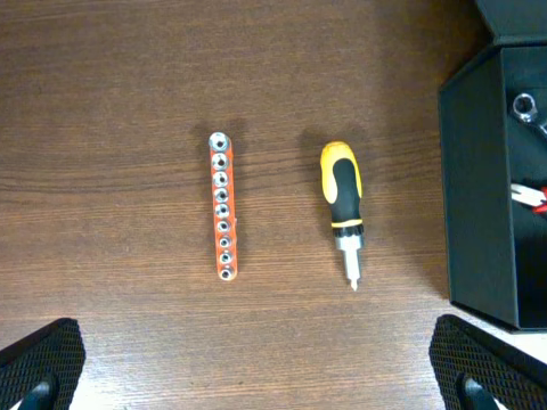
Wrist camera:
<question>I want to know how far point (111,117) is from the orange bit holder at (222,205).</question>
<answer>130 mm</answer>
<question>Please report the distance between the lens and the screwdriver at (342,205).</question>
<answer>288 mm</answer>
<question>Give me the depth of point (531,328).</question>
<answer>227 mm</answer>
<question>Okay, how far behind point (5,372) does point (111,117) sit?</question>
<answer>254 mm</answer>
